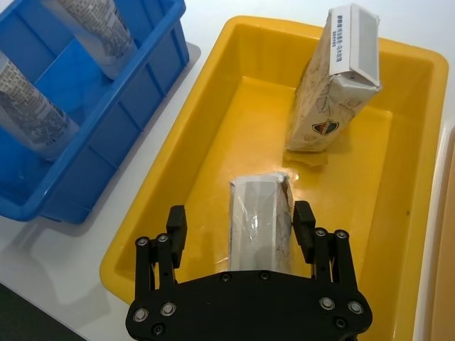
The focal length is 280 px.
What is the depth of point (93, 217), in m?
0.26
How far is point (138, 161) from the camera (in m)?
0.28
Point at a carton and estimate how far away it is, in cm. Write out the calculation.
Pixel: (260, 227)
Edge pixels: (230, 220), (291, 222)
Size in the image = √((291 − 230)² + (222 − 220)²) = 61 px
True size ≈ 3.3 cm
Depth = focal length × true size ÷ size in the image = 280 × 3.3 ÷ 61 = 15.1 cm
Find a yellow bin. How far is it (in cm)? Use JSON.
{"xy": [370, 177], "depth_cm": 24.7}
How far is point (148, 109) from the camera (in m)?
0.29
